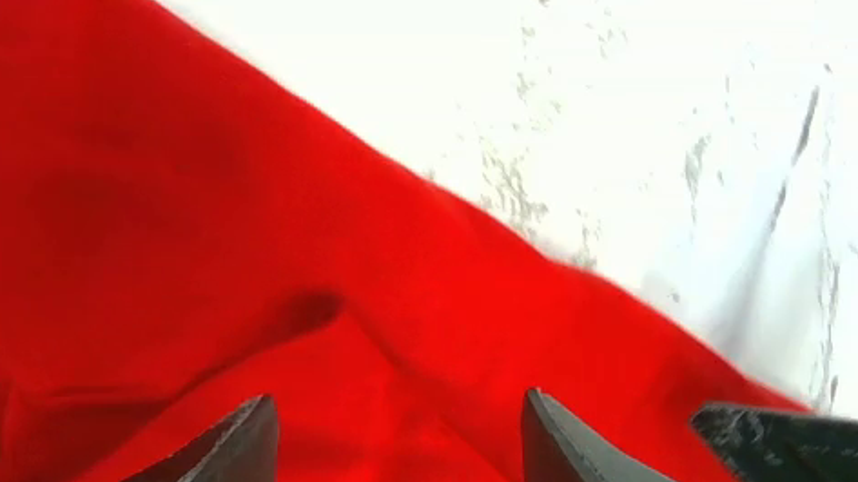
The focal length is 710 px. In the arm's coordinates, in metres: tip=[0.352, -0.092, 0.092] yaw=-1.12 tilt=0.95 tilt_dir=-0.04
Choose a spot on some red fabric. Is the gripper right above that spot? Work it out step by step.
Red fabric: pixel (89, 238)
Spot straight below the gripper: (259, 374)
Offset right in the image ~ -0.047 m
Offset up in the image ~ 0.039 m
Image right, in the arm's axes = (cos(yaw), sin(yaw)) = (cos(-1.12), sin(-1.12)) = (0.436, -0.900)
Image up, in the arm's axes = (-sin(yaw), cos(yaw)) = (0.900, 0.436)
Move = offset right * image right + offset up * image up = -0.047 * (0.436, -0.900) + 0.039 * (0.900, 0.436) = (0.015, 0.059) m
Target = tip + move = (0.352, -0.092) + (0.015, 0.059) = (0.367, -0.033) m
Length of the move = sqrt(0.015**2 + 0.059**2) = 0.061 m
Lined up (within 0.02 m)? 0.061 >= 0.02, so no
